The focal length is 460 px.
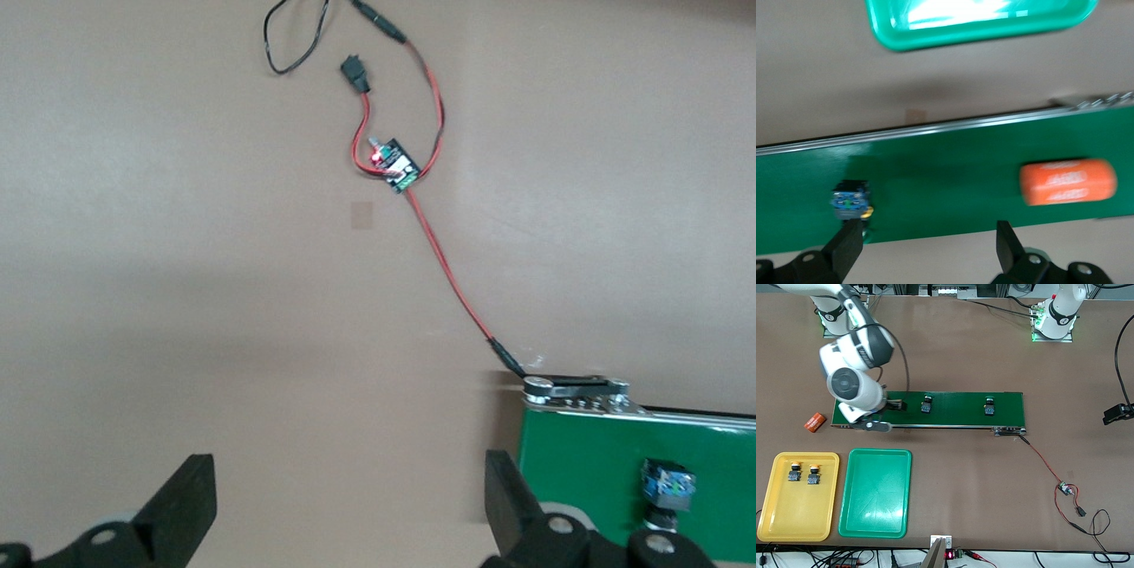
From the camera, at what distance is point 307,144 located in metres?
0.49

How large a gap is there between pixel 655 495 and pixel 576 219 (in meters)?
0.30

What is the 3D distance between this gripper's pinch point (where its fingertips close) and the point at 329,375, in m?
0.36

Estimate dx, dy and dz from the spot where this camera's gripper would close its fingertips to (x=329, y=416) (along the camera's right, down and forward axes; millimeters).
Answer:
(-49, 85, 363)

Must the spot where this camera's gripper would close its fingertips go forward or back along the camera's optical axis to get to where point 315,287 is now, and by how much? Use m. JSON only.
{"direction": "forward", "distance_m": 0.345}

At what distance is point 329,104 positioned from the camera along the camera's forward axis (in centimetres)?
48.6

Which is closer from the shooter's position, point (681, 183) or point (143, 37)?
point (143, 37)

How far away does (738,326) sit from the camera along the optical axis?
1.735ft

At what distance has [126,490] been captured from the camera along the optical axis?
1.739 ft

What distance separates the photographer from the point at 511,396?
0.53m

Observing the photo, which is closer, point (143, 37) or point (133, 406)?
point (143, 37)

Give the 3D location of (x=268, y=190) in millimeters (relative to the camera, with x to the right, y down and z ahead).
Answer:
(-122, -107, 495)

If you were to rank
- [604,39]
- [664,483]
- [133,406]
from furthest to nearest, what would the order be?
[133,406], [604,39], [664,483]

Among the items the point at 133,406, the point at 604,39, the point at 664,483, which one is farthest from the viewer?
the point at 133,406

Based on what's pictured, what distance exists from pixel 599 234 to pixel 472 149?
0.17 metres

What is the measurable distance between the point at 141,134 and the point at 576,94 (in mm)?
469

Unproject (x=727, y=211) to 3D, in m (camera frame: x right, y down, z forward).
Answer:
(0.391, -0.088, 0.512)

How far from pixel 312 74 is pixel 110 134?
22.4 cm

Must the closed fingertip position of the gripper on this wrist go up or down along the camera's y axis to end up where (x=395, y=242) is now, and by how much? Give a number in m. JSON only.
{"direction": "up", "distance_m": 0.114}

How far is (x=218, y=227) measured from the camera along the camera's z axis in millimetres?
498

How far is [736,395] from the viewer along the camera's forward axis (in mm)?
539

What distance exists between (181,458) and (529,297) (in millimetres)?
441

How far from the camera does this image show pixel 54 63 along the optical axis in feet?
1.55

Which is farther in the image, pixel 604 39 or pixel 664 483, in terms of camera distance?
pixel 604 39

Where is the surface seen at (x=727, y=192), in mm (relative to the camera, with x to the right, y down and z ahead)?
(389, -109, 509)

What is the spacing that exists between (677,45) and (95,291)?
0.69 m

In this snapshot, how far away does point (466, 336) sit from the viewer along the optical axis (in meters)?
0.52
